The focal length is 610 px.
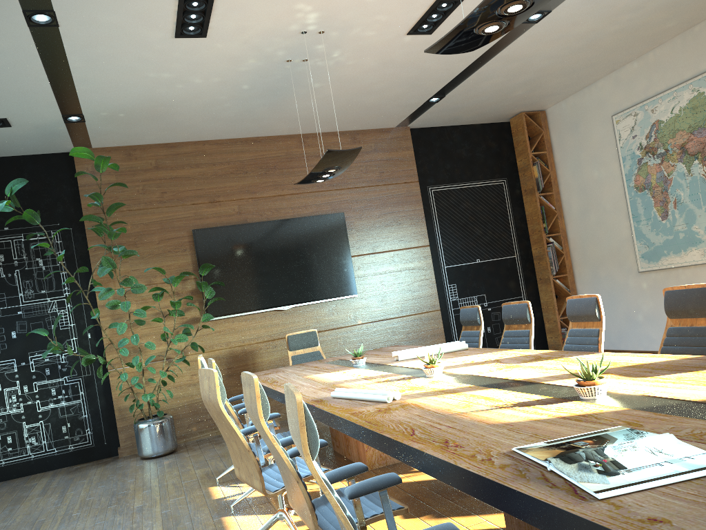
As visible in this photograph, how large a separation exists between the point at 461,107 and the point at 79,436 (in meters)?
6.40

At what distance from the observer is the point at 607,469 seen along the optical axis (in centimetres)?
162

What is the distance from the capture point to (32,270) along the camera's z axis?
23.6 ft

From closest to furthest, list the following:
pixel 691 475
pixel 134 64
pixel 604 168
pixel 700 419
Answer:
pixel 691 475 → pixel 700 419 → pixel 134 64 → pixel 604 168

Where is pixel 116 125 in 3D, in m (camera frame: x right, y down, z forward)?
(-2.62, -1.85, 6.77)

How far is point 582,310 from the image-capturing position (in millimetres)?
4705

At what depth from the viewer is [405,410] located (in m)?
2.99

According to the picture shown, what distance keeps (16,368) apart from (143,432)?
1.72 m

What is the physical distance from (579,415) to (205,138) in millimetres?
6544

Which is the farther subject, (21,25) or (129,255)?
(129,255)

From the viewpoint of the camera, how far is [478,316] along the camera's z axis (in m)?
6.17

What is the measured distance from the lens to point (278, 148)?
26.7 feet

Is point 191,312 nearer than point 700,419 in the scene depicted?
No

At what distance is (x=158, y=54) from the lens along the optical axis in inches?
205

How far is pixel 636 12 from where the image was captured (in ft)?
19.7

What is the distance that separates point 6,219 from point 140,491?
149 inches

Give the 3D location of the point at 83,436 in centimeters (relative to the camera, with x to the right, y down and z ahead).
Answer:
(-319, 170, 724)

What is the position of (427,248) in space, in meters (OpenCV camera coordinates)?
(1.06, -0.64, 8.75)

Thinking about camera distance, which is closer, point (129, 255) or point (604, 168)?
point (129, 255)

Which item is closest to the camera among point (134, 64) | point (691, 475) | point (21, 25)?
point (691, 475)

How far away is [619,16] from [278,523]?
5.66 meters

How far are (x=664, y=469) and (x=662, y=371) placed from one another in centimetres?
149

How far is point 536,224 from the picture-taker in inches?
356
